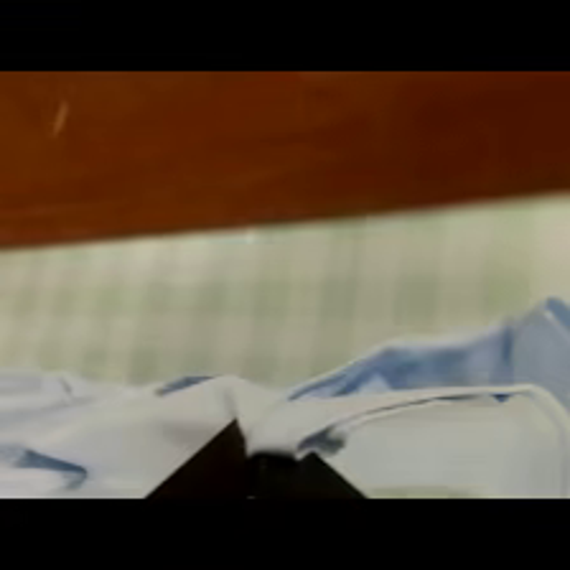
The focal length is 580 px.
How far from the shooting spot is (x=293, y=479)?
14.2 centimetres

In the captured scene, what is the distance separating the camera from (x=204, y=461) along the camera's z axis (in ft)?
0.500

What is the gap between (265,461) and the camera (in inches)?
6.57

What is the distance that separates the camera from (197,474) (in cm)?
14.4
